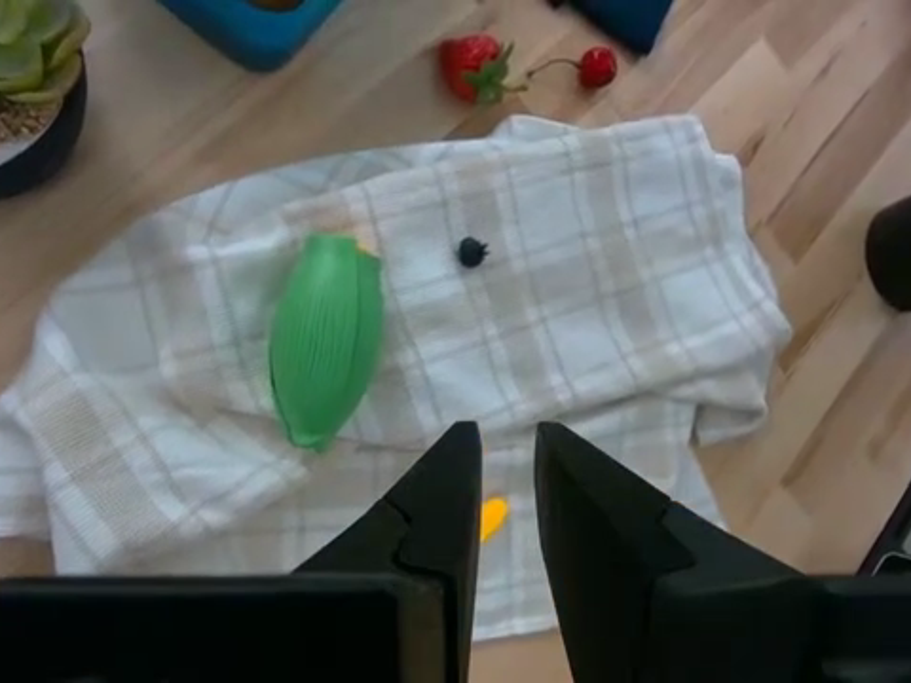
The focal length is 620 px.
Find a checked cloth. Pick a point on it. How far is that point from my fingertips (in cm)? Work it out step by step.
Where the fingertips would meet: pixel (518, 454), depth ~ 11.0 cm
Checked cloth: pixel (610, 306), depth ~ 35.1 cm
Ahead = object depth - fingertip depth = 35.1 - 11.0 = 24.1 cm
Right of the fingertips ~ 7.5 cm
Down from the fingertips ~ -4.2 cm
Total distance = sqrt(ahead**2 + right**2 + down**2) = sqrt(24.1**2 + 7.5**2 + (-4.2)**2) = 25.6 cm
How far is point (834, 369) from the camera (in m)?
0.433
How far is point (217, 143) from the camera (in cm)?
29.6
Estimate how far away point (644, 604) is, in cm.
6.1
